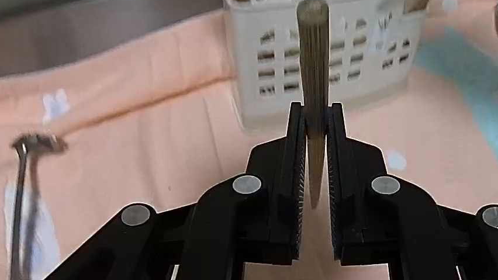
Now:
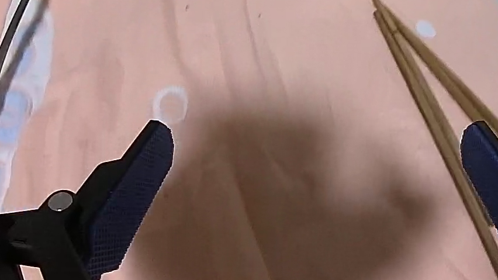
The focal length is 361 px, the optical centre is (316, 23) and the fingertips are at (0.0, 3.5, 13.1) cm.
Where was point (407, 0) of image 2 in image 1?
[374, 130]
